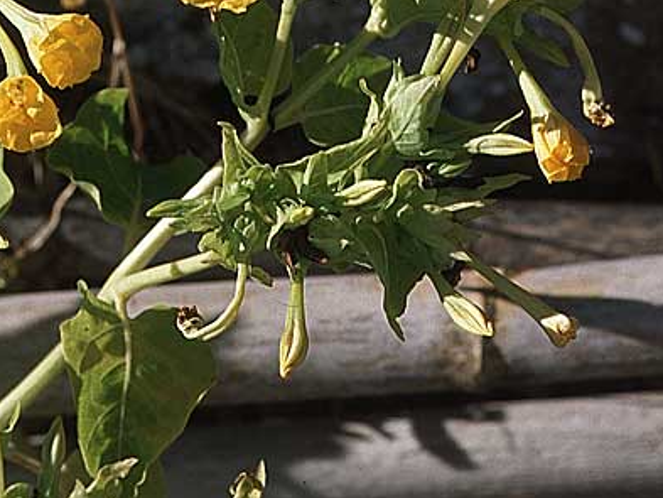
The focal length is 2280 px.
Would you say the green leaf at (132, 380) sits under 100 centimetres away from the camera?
yes
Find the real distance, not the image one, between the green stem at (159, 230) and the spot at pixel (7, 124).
Around 6.4 centimetres.
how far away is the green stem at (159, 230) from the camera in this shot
It's about 53.3 centimetres away.
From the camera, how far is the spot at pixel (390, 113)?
Its depth is about 49.1 centimetres.
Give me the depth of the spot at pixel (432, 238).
It's 48.6 centimetres away.
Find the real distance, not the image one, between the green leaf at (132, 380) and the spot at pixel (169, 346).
Roughly 1.2 centimetres in a straight line.
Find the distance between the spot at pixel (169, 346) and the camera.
The spot at pixel (169, 346) sits about 53.9 centimetres away.
